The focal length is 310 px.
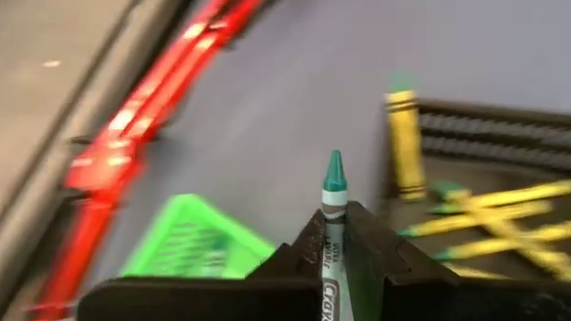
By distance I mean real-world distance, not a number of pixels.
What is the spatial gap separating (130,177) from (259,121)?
10.7 centimetres

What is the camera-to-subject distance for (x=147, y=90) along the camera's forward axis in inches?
9.11

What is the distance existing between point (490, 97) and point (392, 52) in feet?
0.269

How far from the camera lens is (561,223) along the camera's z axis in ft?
0.604

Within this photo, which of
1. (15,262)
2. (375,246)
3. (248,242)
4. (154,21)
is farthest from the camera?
(154,21)

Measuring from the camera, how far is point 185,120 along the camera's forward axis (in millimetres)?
278

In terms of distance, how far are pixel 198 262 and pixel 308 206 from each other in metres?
0.091

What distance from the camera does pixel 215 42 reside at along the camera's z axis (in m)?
0.226

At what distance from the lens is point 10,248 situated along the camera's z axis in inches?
9.98

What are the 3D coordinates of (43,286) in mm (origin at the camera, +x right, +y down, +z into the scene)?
(-152, 80, 193)

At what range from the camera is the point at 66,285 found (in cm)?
19.8

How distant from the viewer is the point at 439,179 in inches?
8.26

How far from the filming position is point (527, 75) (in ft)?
0.726

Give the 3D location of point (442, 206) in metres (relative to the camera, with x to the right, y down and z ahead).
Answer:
(0.105, 0.031, 0.201)

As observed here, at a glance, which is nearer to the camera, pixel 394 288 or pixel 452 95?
pixel 394 288

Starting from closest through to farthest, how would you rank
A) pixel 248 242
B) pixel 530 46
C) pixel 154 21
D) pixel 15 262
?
pixel 248 242 < pixel 530 46 < pixel 15 262 < pixel 154 21

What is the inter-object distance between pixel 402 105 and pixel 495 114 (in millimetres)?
52

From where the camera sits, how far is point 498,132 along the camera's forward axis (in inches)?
7.00

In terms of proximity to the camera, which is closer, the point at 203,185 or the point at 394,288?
the point at 394,288

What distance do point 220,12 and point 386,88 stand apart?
139mm

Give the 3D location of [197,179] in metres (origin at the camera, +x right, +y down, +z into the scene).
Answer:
(-0.074, 0.016, 0.256)

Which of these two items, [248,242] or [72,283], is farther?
[72,283]

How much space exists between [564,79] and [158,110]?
293 millimetres
